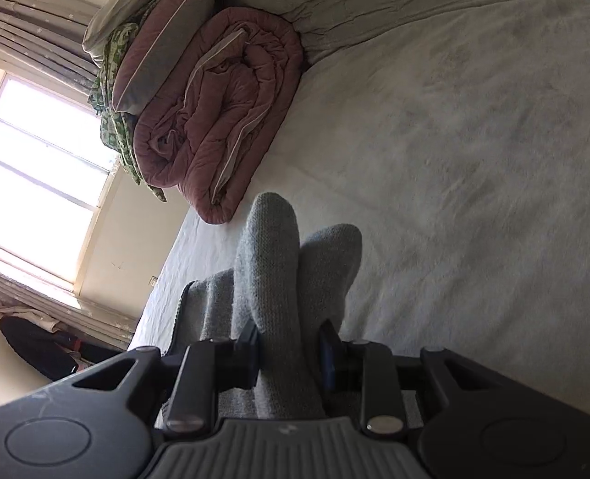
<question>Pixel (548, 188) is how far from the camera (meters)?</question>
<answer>0.15 m.</answer>
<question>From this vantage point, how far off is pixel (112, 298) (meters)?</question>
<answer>2.40 m.</answer>
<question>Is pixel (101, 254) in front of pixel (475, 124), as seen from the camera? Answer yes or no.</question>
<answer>No.</answer>
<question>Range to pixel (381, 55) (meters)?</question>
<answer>0.36 m.</answer>
